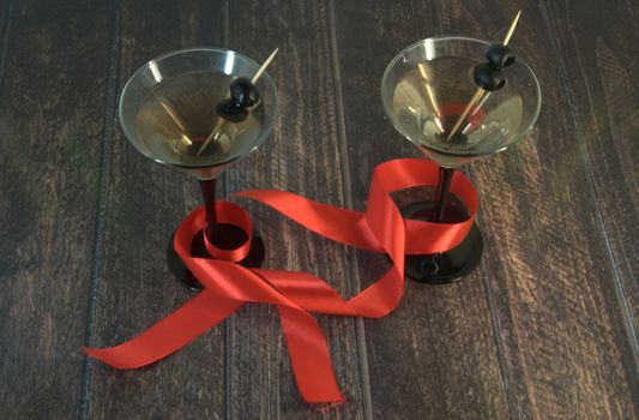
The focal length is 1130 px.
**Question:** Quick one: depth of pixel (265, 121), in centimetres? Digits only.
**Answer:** 73.2

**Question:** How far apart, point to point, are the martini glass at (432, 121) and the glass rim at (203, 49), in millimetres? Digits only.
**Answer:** 162

